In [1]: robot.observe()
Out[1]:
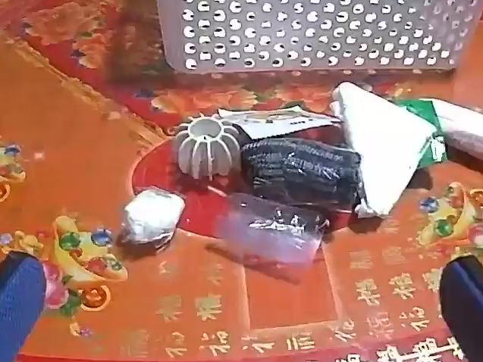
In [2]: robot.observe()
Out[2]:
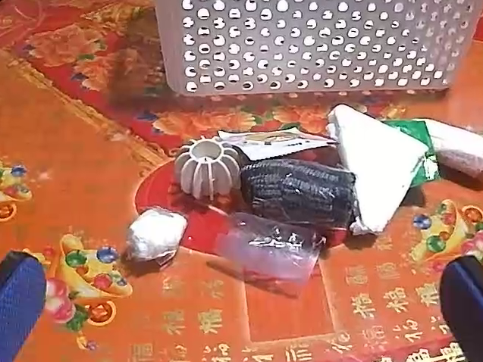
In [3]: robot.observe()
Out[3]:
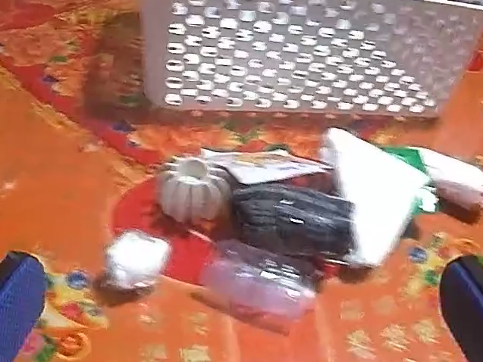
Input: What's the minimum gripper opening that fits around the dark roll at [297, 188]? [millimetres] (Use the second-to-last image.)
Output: 38
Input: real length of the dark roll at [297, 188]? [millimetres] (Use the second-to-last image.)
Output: 72
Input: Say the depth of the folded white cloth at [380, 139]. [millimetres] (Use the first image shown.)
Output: 283
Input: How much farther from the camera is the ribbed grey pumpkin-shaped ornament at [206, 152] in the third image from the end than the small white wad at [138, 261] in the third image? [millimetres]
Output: 55
